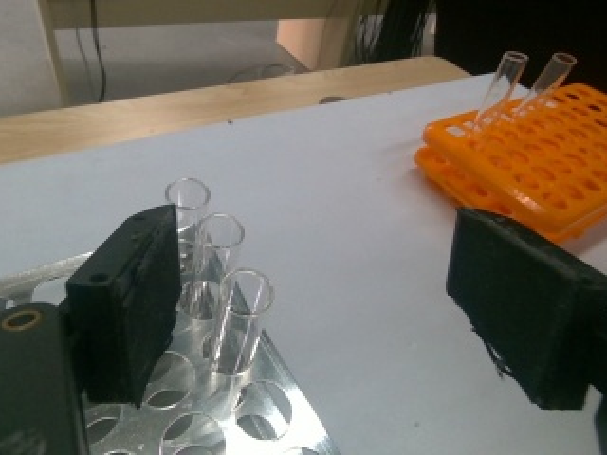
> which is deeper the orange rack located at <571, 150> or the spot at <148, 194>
The orange rack located at <571, 150>
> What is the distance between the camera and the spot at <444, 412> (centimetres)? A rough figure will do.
Roughly 22cm
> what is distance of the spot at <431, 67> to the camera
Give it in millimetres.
Roughly 601mm
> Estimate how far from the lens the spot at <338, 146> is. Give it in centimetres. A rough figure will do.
Roughly 38cm
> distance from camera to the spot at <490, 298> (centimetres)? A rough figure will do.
Roughly 9cm
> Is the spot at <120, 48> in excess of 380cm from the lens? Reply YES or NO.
NO
